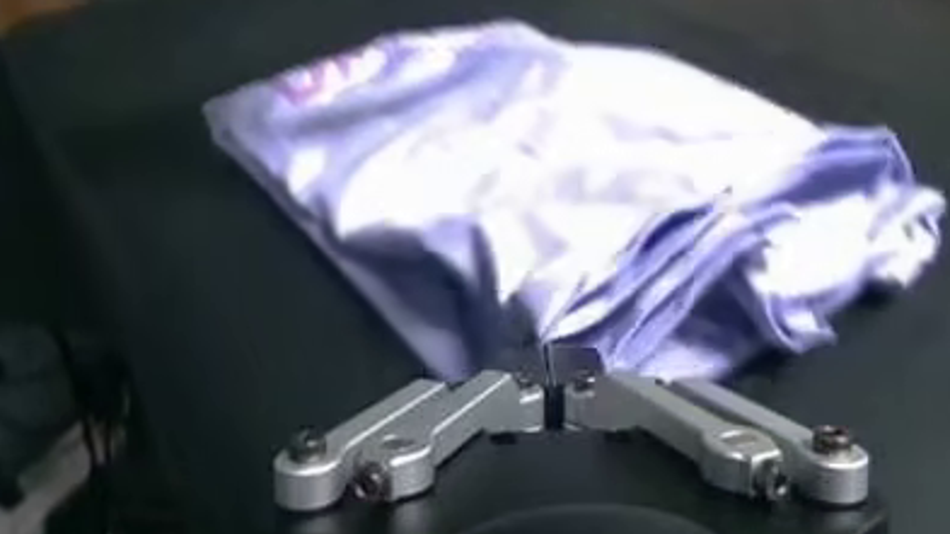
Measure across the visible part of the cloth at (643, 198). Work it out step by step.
Real span ≈ 25.4 cm
Edge pixels: (280, 202), (939, 196)
Span in pixels = √((939 - 280)² + (202 - 196)²) = 659 px
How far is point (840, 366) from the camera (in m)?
0.265
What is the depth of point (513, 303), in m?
0.242
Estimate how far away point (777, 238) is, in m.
0.263
